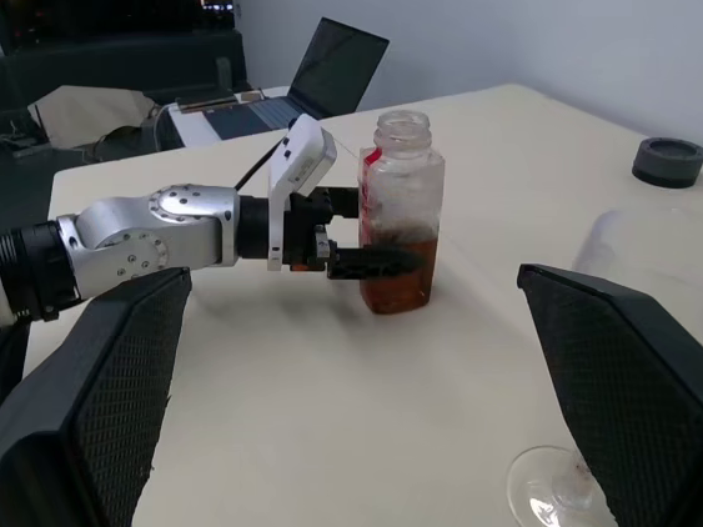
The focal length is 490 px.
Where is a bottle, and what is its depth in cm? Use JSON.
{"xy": [402, 172], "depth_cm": 32.0}
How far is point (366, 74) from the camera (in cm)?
90.1
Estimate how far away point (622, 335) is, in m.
0.071
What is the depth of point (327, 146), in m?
0.317
